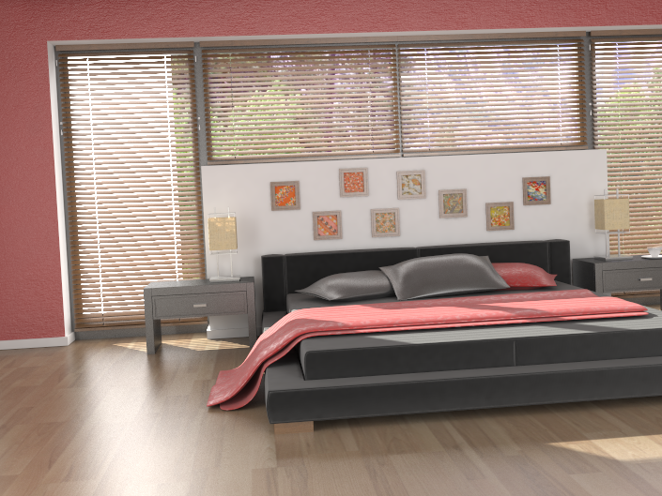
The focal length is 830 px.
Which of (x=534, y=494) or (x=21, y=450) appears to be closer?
(x=534, y=494)

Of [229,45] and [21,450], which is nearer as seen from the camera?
[21,450]

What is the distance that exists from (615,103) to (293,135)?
2.45m

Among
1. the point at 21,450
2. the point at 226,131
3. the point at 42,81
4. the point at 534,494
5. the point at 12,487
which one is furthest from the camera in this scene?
the point at 226,131

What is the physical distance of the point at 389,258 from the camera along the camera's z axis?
224 inches

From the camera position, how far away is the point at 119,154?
19.5 feet

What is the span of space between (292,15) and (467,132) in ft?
5.06

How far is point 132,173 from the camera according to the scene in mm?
6024

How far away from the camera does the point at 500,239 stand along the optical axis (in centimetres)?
595

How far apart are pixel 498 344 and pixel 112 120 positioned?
3.56m

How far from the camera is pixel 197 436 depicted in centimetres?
346

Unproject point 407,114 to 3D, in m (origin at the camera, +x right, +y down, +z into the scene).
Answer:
(0.57, -0.99, 6.18)

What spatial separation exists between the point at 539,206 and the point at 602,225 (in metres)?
0.46

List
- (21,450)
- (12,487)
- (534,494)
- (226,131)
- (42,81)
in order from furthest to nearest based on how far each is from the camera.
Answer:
(226,131), (42,81), (21,450), (12,487), (534,494)

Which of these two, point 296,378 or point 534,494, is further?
point 296,378

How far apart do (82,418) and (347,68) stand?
3.35m

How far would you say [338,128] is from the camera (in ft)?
20.0

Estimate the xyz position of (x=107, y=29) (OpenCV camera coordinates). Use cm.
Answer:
(-154, -150, 571)

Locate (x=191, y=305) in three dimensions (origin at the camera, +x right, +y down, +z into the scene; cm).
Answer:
(-89, 37, 535)

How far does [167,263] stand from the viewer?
6.02m

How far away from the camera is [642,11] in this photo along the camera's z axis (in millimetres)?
6041

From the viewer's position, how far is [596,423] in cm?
337

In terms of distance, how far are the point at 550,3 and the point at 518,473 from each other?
415 centimetres
